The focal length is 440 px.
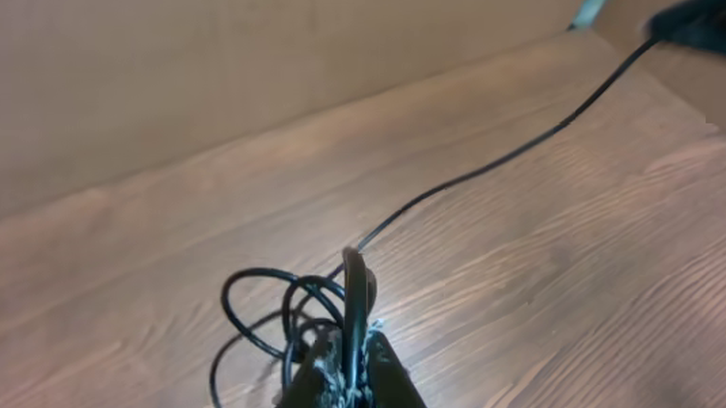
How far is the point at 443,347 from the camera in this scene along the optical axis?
1.949ft

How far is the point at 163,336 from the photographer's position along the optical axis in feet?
1.855

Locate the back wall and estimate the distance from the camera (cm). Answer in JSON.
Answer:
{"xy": [196, 60], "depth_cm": 60.6}

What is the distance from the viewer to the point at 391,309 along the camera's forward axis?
61.6cm

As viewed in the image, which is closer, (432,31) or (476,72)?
(432,31)

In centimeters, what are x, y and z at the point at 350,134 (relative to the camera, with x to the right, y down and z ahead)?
(-2.2, -12.5, 79.3)

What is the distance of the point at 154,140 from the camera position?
672 mm

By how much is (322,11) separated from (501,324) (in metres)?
0.525

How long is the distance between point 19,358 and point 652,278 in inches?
34.88

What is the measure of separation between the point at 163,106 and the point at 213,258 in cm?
23.3

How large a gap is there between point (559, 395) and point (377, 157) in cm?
44.5

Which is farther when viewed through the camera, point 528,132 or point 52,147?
point 528,132

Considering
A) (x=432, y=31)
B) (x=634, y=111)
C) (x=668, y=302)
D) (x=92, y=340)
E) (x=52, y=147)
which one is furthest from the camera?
(x=634, y=111)

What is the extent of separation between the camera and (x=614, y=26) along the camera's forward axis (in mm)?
1029

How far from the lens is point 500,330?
616 millimetres

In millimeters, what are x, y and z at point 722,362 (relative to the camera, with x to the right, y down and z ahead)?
(507, 224, 624)

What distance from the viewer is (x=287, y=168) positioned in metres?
0.735

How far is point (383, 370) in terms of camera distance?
7.3cm
